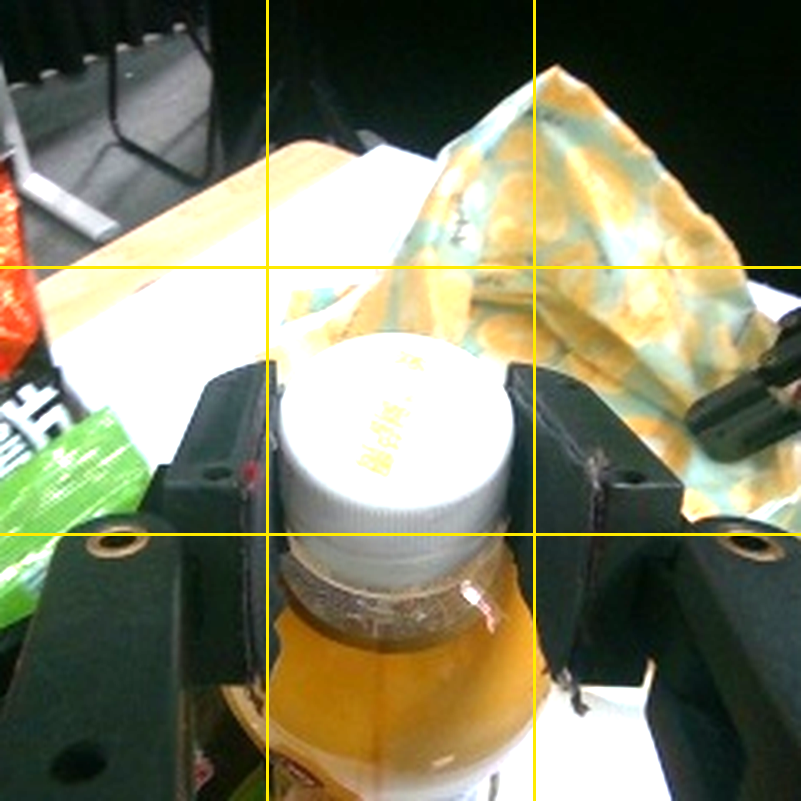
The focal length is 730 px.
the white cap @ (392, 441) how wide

~28mm.

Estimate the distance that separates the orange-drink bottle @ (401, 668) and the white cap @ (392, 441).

~33mm.

